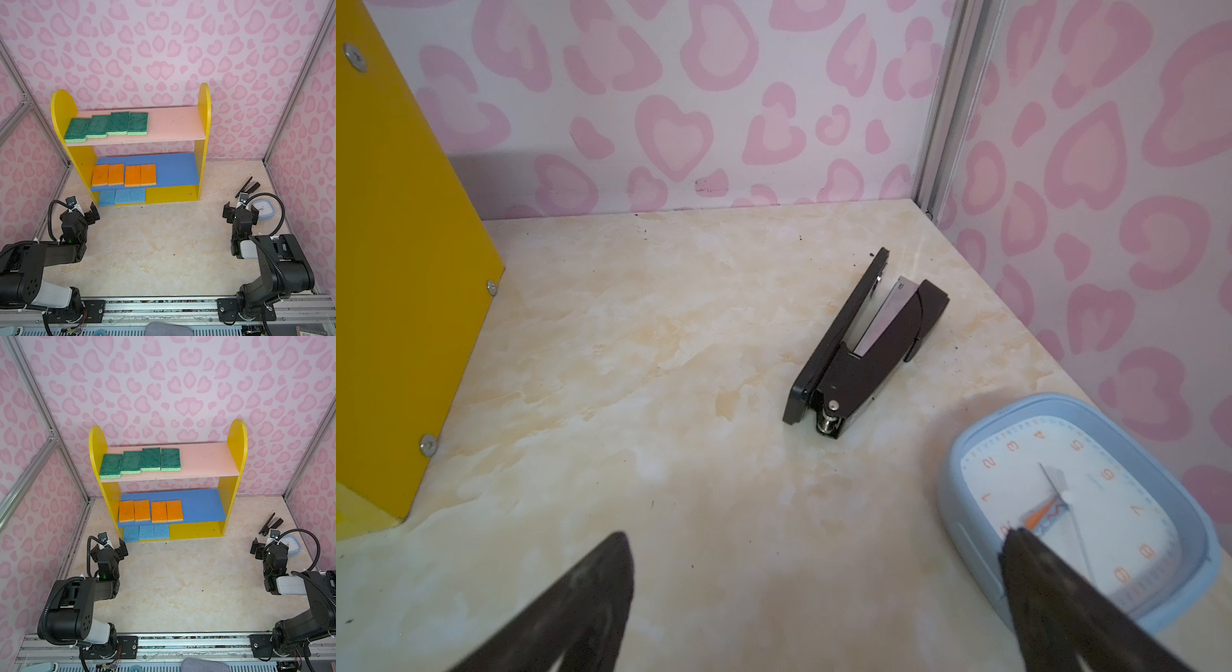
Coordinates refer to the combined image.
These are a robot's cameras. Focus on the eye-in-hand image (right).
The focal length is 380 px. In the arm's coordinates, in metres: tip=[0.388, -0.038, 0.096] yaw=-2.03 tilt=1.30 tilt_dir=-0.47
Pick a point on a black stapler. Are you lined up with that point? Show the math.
Black stapler: at (870, 343)
Going straight down, the gripper lands at: (802, 640)
Error right in the picture ≈ 0.040 m
Error up in the picture ≈ 0.139 m
Picture right, in the arm's axes = (cos(yaw), sin(yaw)) = (cos(-2.03), sin(-2.03)) = (-0.443, -0.896)
Picture up, in the arm's axes = (-sin(yaw), cos(yaw)) = (0.896, -0.443)
Move = error right * picture right + error up * picture up = 0.040 * (-0.443, -0.896) + 0.139 * (0.896, -0.443) = (0.107, -0.097) m
New position = tip + move = (0.388, -0.038) + (0.107, -0.097) = (0.495, -0.135) m
Distance to move = sqrt(0.107^2 + (-0.097)^2) = 0.144 m
Lined up (within 0.02 m)? 0.144 >= 0.02, so no
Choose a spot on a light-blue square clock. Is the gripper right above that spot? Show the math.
Light-blue square clock: at (1080, 505)
Going straight down, the gripper lands at: (802, 640)
Error right in the picture ≈ 0.118 m
Error up in the picture ≈ 0.038 m
Picture right, in the arm's axes = (cos(yaw), sin(yaw)) = (cos(-2.03), sin(-2.03)) = (-0.443, -0.896)
Picture up, in the arm's axes = (-sin(yaw), cos(yaw)) = (0.896, -0.443)
Move = error right * picture right + error up * picture up = 0.118 * (-0.443, -0.896) + 0.038 * (0.896, -0.443) = (-0.018, -0.123) m
New position = tip + move = (0.388, -0.038) + (-0.018, -0.123) = (0.370, -0.161) m
Distance to move = sqrt((-0.018)^2 + (-0.123)^2) = 0.124 m
Lined up (within 0.02 m)? 0.124 >= 0.02, so no
